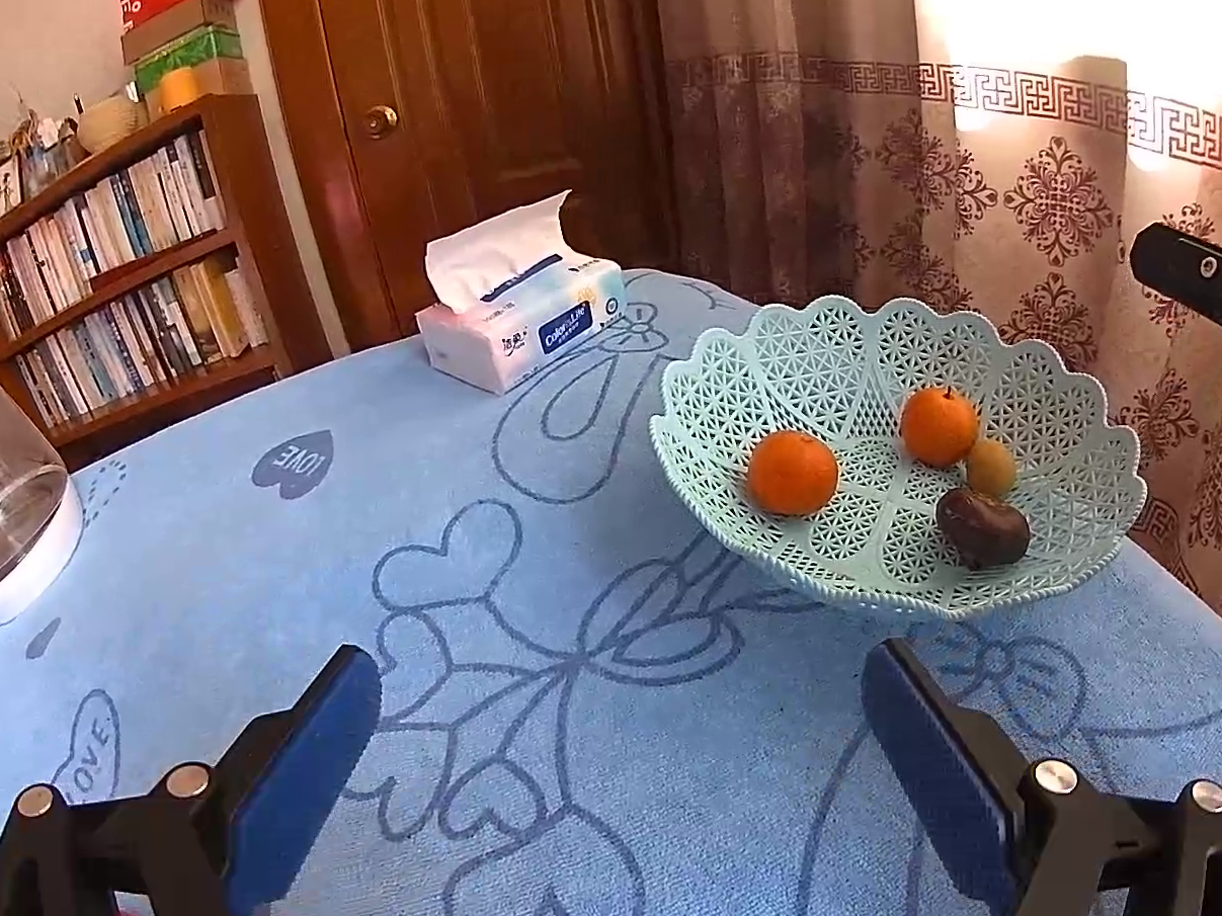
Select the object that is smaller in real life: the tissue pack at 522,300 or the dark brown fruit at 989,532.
the dark brown fruit
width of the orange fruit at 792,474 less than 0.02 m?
no
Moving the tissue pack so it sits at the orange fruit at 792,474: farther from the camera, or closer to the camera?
closer
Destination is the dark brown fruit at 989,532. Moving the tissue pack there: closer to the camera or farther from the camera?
closer
